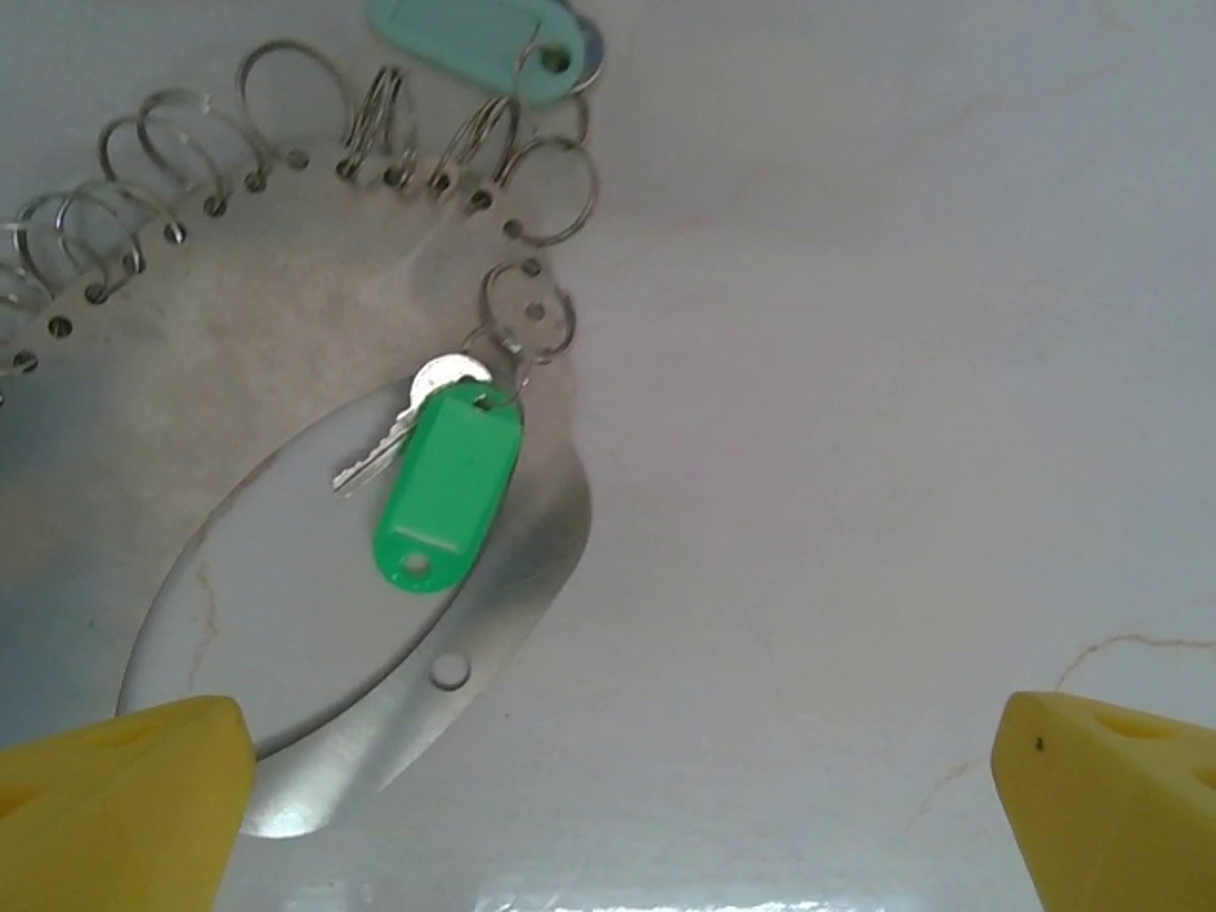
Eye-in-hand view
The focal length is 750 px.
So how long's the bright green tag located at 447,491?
5.0 centimeters

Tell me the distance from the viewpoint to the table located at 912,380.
18.3 centimeters

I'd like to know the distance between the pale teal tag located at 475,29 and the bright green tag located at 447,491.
9.9 centimeters

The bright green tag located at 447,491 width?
2.3 centimeters

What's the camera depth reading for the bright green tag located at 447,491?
16.0 centimeters

